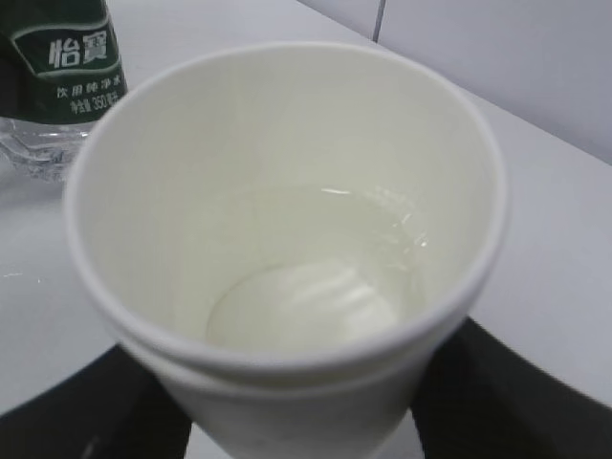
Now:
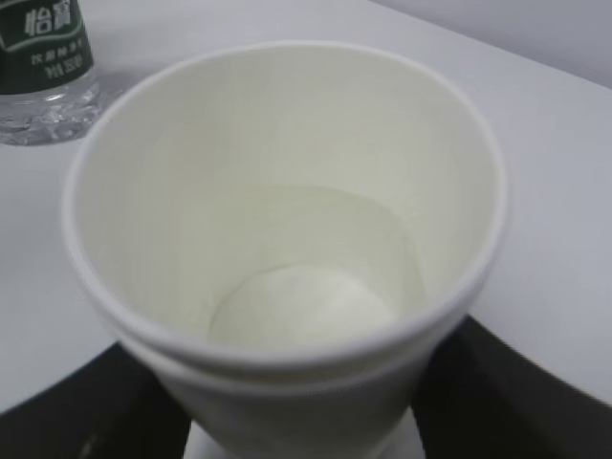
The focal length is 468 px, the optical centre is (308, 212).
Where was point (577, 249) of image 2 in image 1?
[590, 358]
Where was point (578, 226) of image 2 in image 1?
[594, 334]
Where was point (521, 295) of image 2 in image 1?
hidden
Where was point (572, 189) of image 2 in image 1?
[593, 294]
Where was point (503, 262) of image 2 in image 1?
hidden
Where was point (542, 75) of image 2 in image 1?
[579, 162]
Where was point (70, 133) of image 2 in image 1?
hidden
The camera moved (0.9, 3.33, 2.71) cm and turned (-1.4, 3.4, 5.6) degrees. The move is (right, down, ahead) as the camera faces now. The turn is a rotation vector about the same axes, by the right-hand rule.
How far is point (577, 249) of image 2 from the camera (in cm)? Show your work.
In image 1: (590, 358)
Lens distortion: small
Without the rotation = (590, 358) rotated by (1.4, -3.4, -5.6) degrees = (563, 315)
Shift in y = 315 - 249 = 66 px
Pixels from centre = 315 - 212 = 103 px
Depth = (focal length * move down - pixels from centre * move ahead) / shift = (468 * 3.33 - 103 * 2.71) / 66 = (1558.44 - 279.13) / 66 = 1279.31 / 66 = 19.4 cm
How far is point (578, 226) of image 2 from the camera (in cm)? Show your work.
In image 1: (594, 334)
Lens distortion: small
Without the rotation = (594, 334) rotated by (1.4, -3.4, -5.6) degrees = (565, 292)
Shift in y = 292 - 226 = 66 px
Pixels from centre = 292 - 212 = 80 px
Depth = (focal length * move down - pixels from centre * move ahead) / shift = (468 * 3.33 - 80 * 2.71) / 66 = (1558.44 - 216.8) / 66 = 1341.64 / 66 = 20.3 cm
